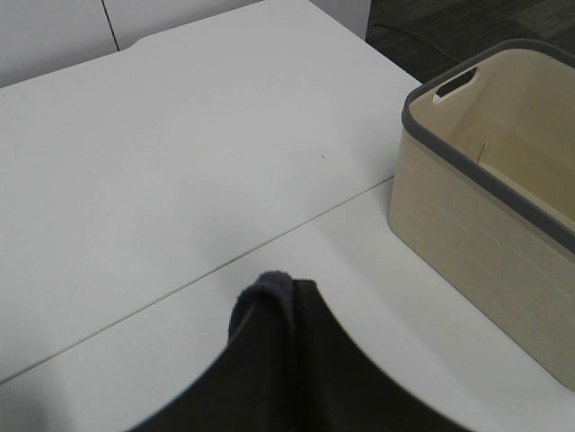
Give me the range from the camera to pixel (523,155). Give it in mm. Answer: Along the camera's viewing axis, pixel (523,155) is 658 millimetres out.
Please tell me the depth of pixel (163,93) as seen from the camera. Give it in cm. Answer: From the viewpoint of this photo, pixel (163,93) is 85.1 centimetres away.
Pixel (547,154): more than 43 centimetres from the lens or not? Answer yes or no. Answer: yes
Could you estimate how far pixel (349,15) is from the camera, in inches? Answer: Pixel (349,15) has a depth from the camera of 54.7 inches.
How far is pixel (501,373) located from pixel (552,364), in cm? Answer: Measured point to point, pixel (501,373) and pixel (552,364) are 5.4 centimetres apart.
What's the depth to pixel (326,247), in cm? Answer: From the viewpoint of this photo, pixel (326,247) is 62.3 centimetres away.
